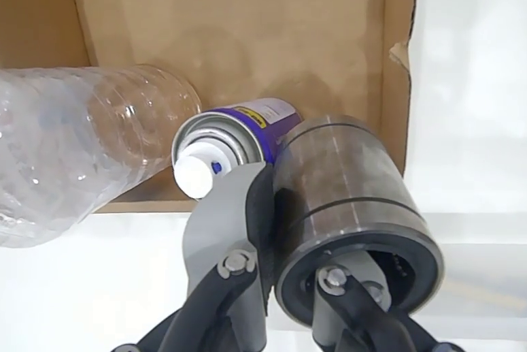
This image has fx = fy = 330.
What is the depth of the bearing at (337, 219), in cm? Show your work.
Physical size: about 5.3 cm
Endpoints: (272, 228), (417, 209)
Size in pixels = sqrt((417 - 272)^2 + (228 - 209)^2) = 146 px
Distance = focal length * physical size / size in pixels = 330 * 5.3 / 146 = 12.0 cm
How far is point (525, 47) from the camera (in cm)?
19.3
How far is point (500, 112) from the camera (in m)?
0.21
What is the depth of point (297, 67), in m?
0.21
